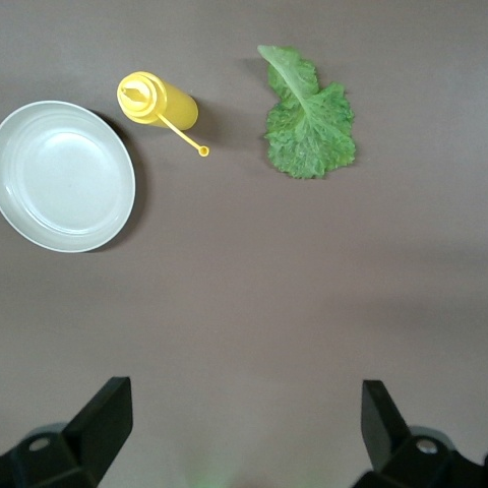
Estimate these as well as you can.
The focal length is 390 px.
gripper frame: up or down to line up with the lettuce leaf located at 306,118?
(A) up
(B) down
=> (A) up
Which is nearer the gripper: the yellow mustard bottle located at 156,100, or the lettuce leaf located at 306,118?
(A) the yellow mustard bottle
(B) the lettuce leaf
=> (A) the yellow mustard bottle
